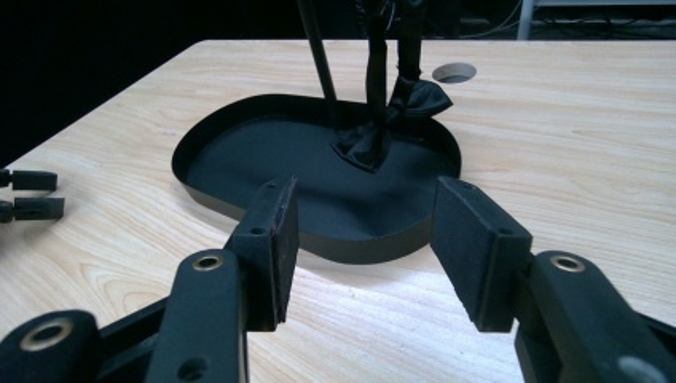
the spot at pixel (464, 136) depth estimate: 32.2 cm.
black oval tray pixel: (239, 160)
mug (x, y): Not in view.
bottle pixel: Not found.
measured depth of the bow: 24.7 cm.
